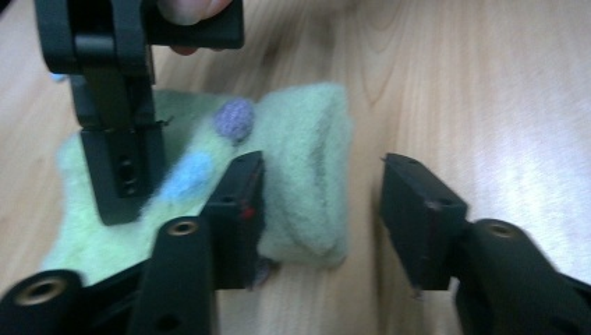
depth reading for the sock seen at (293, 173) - 88 mm.
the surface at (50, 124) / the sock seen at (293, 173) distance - 229 mm.
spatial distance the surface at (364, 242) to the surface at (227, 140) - 63 mm.
